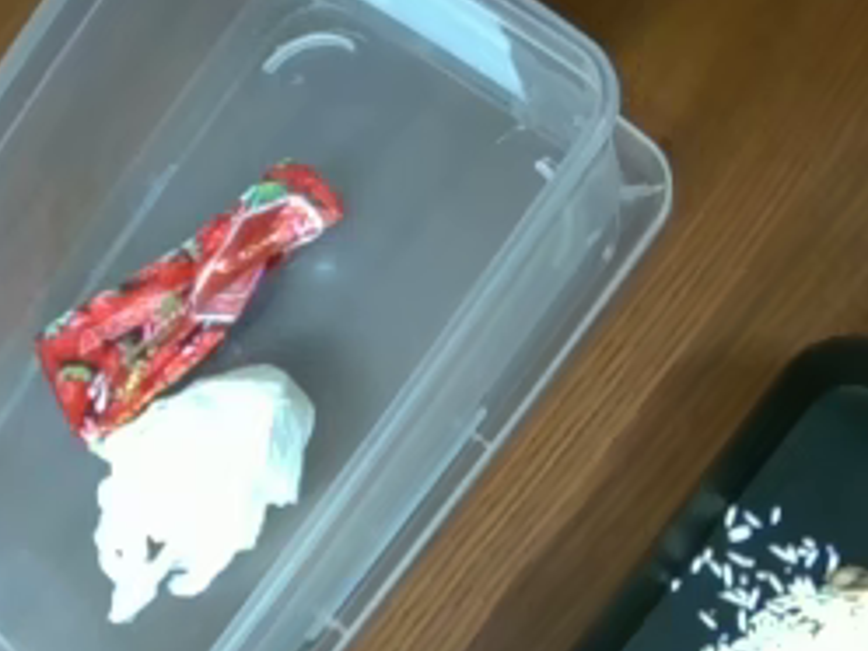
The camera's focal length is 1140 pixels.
how wide the red wrapper seen at (134,337) is? Use meters. Tell me briefly. Width-wise, the red wrapper seen at (134,337) comes in at 0.039m.
From the image, estimate how long the red wrapper seen at (134,337) really is. Use meters. Use a full sentence. At its longest, the red wrapper seen at (134,337) measures roughly 0.135m.
The black tray seen at (866,428) or the red wrapper seen at (134,337): which one is farther away from the camera? Use a full sentence. Between the black tray seen at (866,428) and the red wrapper seen at (134,337), the more distant from the lens is the red wrapper.
